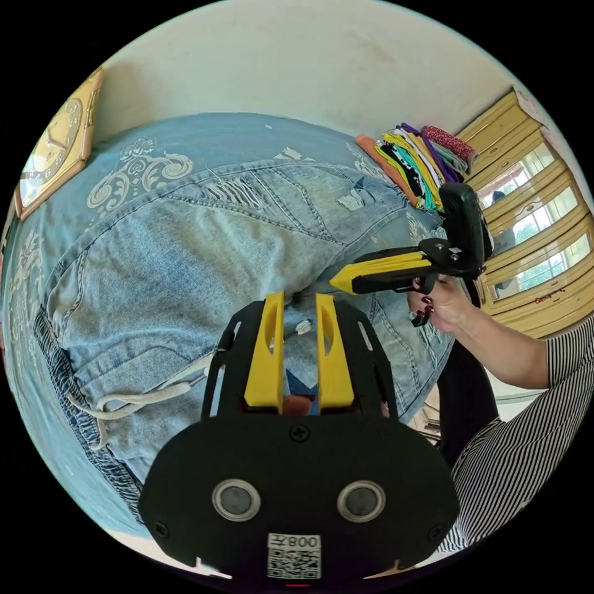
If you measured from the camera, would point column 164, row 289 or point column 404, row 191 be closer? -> Point column 164, row 289.
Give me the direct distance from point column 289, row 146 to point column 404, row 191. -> 498 mm.
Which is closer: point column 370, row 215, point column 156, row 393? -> Point column 156, row 393.
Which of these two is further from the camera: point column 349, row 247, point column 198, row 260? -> Point column 349, row 247.
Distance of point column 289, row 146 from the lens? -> 372 mm.
